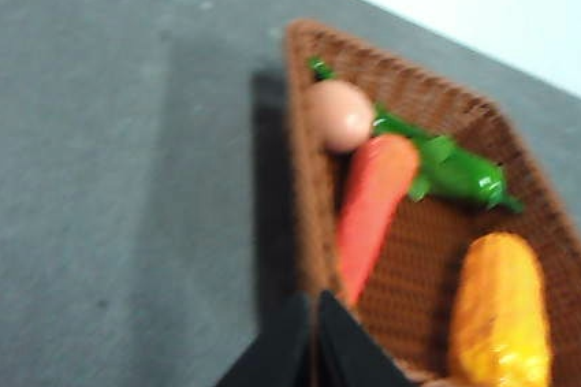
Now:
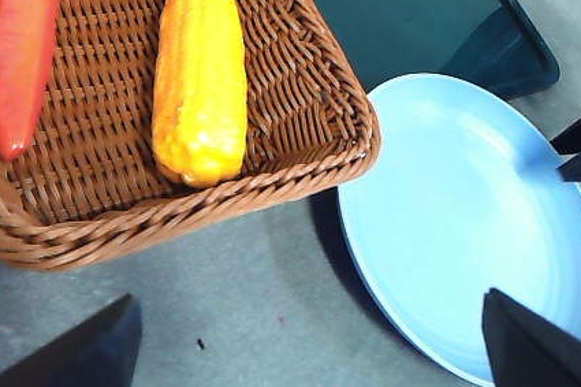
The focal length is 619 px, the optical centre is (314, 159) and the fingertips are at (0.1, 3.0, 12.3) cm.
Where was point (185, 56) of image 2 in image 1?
[496, 285]
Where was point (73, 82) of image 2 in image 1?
[379, 287]
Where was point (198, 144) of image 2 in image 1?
[508, 359]
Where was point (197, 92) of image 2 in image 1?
[510, 314]
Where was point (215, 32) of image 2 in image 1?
[524, 276]
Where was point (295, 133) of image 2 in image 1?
out of view
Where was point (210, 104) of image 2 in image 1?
[522, 327]
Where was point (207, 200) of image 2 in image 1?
out of view
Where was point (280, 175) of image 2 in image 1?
out of view
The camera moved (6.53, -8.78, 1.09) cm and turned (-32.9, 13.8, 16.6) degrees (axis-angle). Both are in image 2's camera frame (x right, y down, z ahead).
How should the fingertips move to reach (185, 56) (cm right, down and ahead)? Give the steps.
Same point in image 1: (496, 285)
Lens distortion: small
Corrected for the turn = (496, 285) rotated by (32.9, -13.8, -16.6) degrees = (322, -116)
Disparity in y = -116 - 56 = -172 px
Pixels from centre = -116 - 159 = -275 px
Depth = (focal length * move down - pixels from centre * move ahead) / disparity = (619 * (-8.78) - (-275) * 1.09) / (-172) = (-5434.82 - (-299.75)) / (-172) = -5135.07 / (-172) = 29.9 cm
Right of the camera = (x - centre x) * depth / focal length = (185 - 314) * 29.9 / 619 = -6.2 cm
Down from the camera = (y - centre y) * depth / focal length = (56 - 159) * 29.9 / 619 = -5.0 cm
From the fingertips = (right, down, depth) - fingertips = (-6.2, -5.0, 29.9) - (0.1, 3.0, 12.3) = (-6.3, -8.0, 17.6) cm
Between the fingers? no
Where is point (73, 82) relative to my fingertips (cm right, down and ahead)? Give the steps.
Same point in image 1: (379, 287)
Lens distortion: small
Corrected for the turn = (379, 287) rotated by (32.9, -13.8, -16.6) degrees = (207, -81)
Disparity in y = -81 - 82 = -163 px
Pixels from centre = -81 - 159 = -240 px
Depth = (focal length * move down - pixels from centre * move ahead) / disparity = (619 * (-8.78) - (-240) * 1.09) / (-163) = (-5434.82 - (-261.6)) / (-163) = -5173.22 / (-163) = 31.7 cm
Right of the camera = (x - centre x) * depth / focal length = (73 - 314) * 31.7 / 619 = -12.3 cm
Down from the camera = (y - centre y) * depth / focal length = (82 - 159) * 31.7 / 619 = -3.9 cm
From the fingertips = (right, down, depth) - fingertips = (-12.3, -3.9, 31.7) - (0.1, 3.0, 12.3) = (-12.4, -6.9, 19.4) cm
Between the fingers? no
